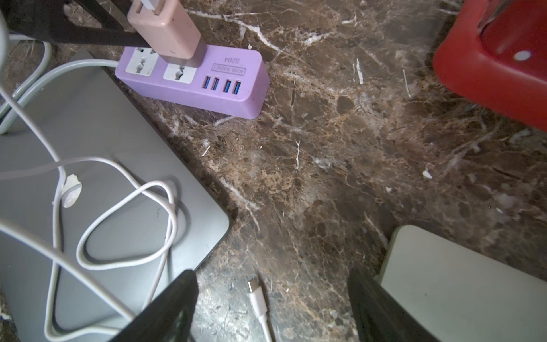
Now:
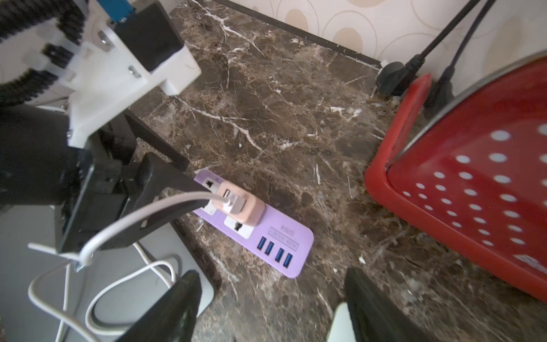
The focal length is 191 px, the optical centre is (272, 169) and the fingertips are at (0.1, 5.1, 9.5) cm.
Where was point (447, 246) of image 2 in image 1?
out of view
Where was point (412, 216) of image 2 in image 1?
[522, 94]
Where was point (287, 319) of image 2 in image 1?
[326, 251]
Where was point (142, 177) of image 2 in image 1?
out of view
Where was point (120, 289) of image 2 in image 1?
[113, 222]
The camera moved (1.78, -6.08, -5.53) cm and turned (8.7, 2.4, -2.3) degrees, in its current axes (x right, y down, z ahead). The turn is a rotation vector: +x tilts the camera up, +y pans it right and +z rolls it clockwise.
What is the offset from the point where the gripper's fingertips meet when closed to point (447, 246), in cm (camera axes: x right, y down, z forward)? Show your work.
In image 1: out of view, so can't triangulate
Depth ≈ 18.9 cm
Right of the camera ≈ 17.4 cm
Down from the camera ≈ 7.1 cm
From the fingertips = (right, down, depth) − fingertips = (17.4, 7.1, 18.9) − (0.1, 5.1, 9.5) = (17.3, 2.0, 9.4) cm
Between the fingers? no
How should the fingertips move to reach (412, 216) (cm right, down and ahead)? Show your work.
In image 1: (522, 94)
Lens distortion: small
With the camera's turn undone = (522, 94) rotated by (-8.7, -2.4, 2.3) degrees = (494, 138)
Shift in x = 494 − 412 = 82 px
Pixels from centre = 494 − 272 = 222 px
Depth = (focal length × move right − pixels from centre × move ahead) / shift = (191 × 1.78 − 222 × (-5.53)) / 82 = (339.98 − (-1227.66)) / 82 = 1567.64 / 82 = 19.1 cm
Right of the camera ≈ 14.0 cm
Down from the camera ≈ 4.4 cm
From the fingertips = (right, down, depth) − fingertips = (14.0, 4.4, 19.1) − (0.1, 5.1, 9.5) = (13.9, -0.7, 9.6) cm
Between the fingers? no
